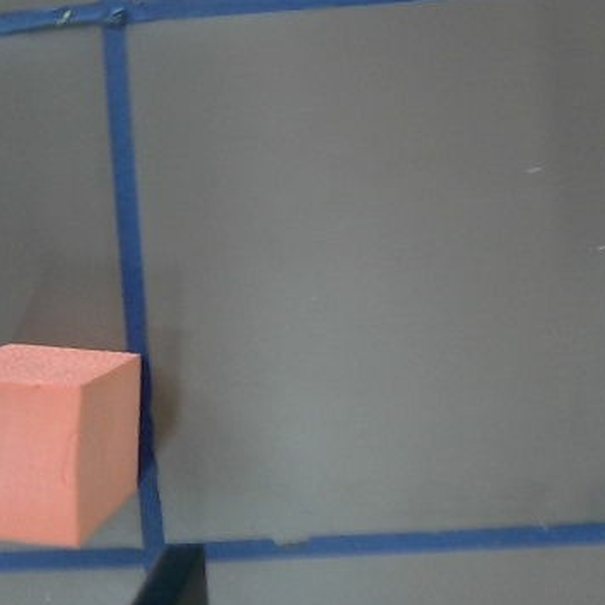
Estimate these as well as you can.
does the orange block fall within 10 centimetres of gripper tips
Answer yes or no.
=> no
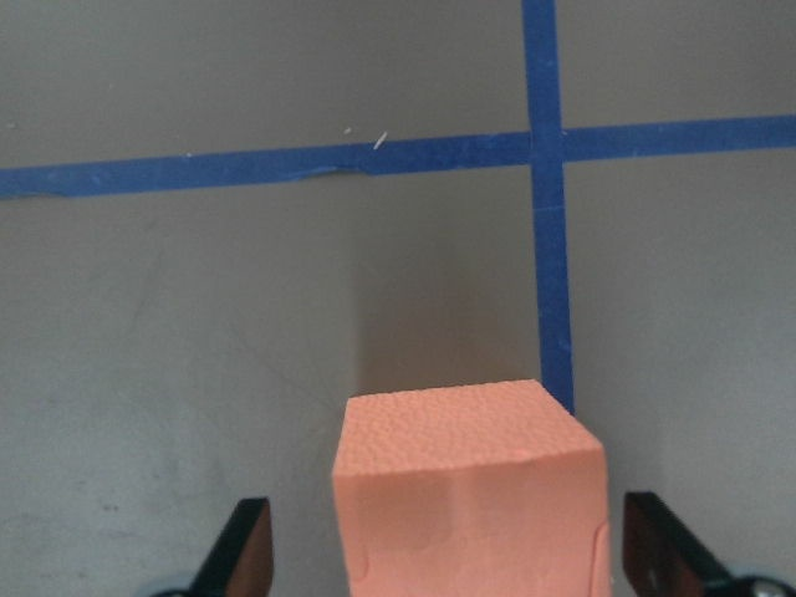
does the orange block fall within 6 centimetres of gripper tips
Answer yes or no.
=> yes
